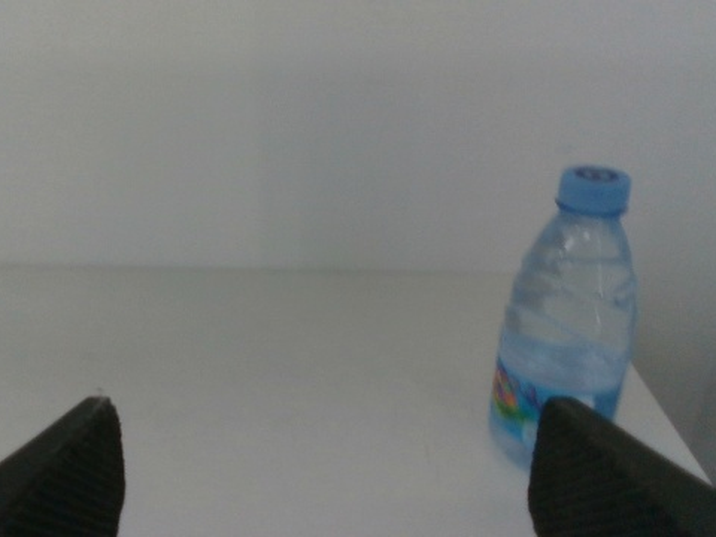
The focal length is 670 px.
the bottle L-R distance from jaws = 5 inches to the right
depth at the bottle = 13 inches
